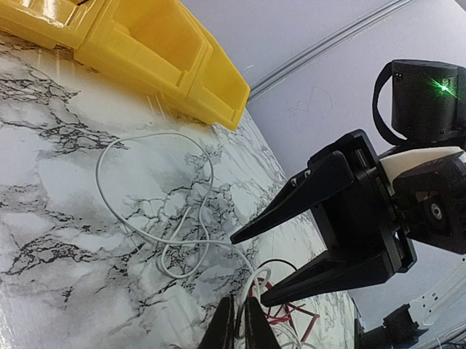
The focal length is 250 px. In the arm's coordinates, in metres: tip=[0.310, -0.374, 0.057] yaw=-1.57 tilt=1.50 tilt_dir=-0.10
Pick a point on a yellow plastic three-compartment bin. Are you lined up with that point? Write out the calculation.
Yellow plastic three-compartment bin: at (182, 54)
Spot straight below the gripper: (239, 307)
Offset right in the image ≈ -0.103 m
Offset up in the image ≈ 0.211 m
Image right, in the arm's axes = (cos(yaw), sin(yaw)) = (cos(-1.57), sin(-1.57)) = (0.001, -1.000)
Image up, in the arm's axes = (-sin(yaw), cos(yaw)) = (1.000, 0.001)
Move = offset right · image right + offset up · image up = -0.103 · (0.001, -1.000) + 0.211 · (1.000, 0.001) = (0.211, 0.103) m
Target = tip + move = (0.310, -0.374) + (0.211, 0.103) = (0.521, -0.271) m
Length of the move = √(0.211² + 0.103²) = 0.235 m
Lined up (within 0.02 m)? 0.235 ≥ 0.02, so no
